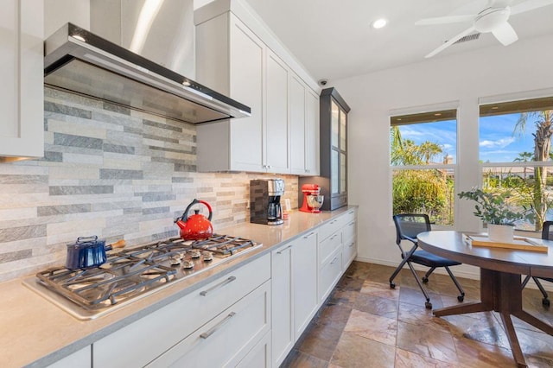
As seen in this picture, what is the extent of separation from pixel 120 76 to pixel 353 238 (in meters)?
3.37

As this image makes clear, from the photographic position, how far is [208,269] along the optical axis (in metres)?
1.04

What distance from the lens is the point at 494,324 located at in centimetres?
211

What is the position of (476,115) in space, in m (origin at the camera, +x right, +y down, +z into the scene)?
(2.55, -0.87, 3.10)

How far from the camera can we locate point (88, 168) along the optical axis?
1197mm

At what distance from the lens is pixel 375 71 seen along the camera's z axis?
3.63 meters

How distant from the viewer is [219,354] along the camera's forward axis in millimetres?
1052

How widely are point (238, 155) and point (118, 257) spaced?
3.02 feet

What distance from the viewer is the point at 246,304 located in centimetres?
122

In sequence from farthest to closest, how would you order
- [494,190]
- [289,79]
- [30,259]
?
[494,190]
[289,79]
[30,259]

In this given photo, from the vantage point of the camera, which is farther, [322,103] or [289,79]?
[322,103]

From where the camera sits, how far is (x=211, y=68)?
66.1 inches

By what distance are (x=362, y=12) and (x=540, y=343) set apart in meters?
3.13

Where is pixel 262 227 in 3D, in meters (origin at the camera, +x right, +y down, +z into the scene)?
(-0.12, 0.36, 2.02)

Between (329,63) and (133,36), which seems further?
(329,63)

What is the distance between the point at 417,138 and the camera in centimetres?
352

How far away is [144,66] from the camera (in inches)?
37.0

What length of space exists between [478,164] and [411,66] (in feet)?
5.19

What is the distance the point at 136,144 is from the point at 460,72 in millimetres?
3847

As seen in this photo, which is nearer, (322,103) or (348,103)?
(322,103)

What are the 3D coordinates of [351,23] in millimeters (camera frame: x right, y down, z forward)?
(765, -1641, 2496)

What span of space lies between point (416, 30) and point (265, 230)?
2.69m

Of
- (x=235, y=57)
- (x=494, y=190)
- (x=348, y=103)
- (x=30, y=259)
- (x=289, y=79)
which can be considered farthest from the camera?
(x=348, y=103)
